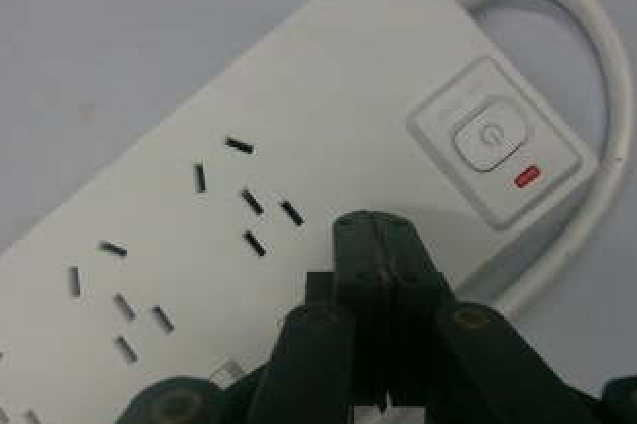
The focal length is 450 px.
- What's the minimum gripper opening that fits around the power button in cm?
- 1.2 centimeters.
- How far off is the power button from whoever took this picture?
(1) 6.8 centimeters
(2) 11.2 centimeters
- (2)
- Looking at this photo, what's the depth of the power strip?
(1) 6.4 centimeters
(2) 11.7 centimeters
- (2)
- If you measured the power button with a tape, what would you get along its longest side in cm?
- 1.8 centimeters.
